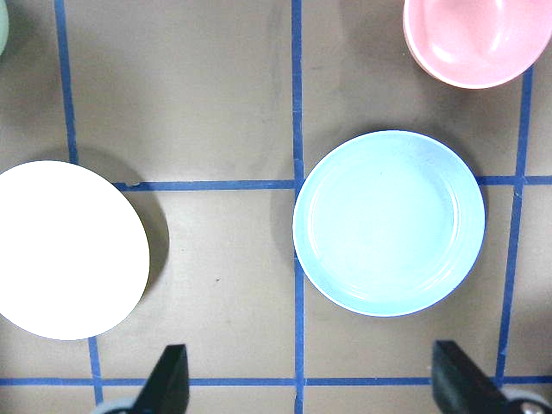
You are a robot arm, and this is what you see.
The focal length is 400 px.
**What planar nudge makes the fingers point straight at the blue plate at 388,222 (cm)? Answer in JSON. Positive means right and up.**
{"right_cm": 11.0, "up_cm": 1.4}

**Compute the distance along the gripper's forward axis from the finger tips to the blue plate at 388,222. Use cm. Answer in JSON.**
{"estimate_cm": 28.7}

